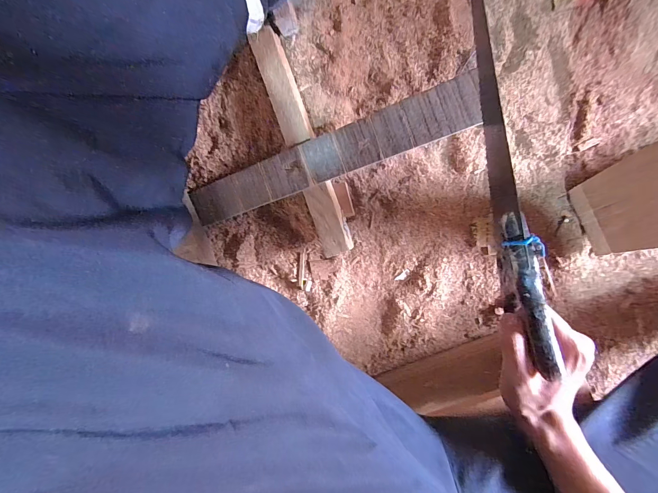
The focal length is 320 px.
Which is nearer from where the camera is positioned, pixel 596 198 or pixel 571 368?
pixel 571 368

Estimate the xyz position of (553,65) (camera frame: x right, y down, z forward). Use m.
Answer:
(0.331, -0.267, 0.454)

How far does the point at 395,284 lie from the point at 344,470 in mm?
333

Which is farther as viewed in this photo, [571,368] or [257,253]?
[257,253]

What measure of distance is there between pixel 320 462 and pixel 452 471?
15.0 centimetres

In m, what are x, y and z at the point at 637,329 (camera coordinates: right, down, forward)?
(0.477, 0.128, 0.486)

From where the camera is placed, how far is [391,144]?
42.0cm

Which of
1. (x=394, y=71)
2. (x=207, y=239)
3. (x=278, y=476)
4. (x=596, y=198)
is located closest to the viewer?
(x=278, y=476)

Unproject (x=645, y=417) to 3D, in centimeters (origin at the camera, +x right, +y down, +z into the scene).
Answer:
(33.3, 17.9, 33.4)

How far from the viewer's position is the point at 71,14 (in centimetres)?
21.1

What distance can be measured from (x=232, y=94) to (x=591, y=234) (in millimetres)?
580

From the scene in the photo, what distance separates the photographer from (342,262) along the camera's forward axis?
21.50 inches

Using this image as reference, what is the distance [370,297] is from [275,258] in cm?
17.4

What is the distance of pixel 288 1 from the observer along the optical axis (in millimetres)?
438

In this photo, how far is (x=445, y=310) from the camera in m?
0.530

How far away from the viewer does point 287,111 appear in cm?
46.8

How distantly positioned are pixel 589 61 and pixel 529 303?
414 millimetres

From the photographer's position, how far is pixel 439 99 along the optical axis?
0.390 meters

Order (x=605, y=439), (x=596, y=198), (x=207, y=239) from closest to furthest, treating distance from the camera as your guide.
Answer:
(x=605, y=439) < (x=596, y=198) < (x=207, y=239)

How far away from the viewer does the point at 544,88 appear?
45.9 cm

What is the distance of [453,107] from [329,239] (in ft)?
0.802

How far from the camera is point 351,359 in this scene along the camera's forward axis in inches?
22.13

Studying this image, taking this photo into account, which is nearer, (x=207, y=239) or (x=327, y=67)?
(x=327, y=67)
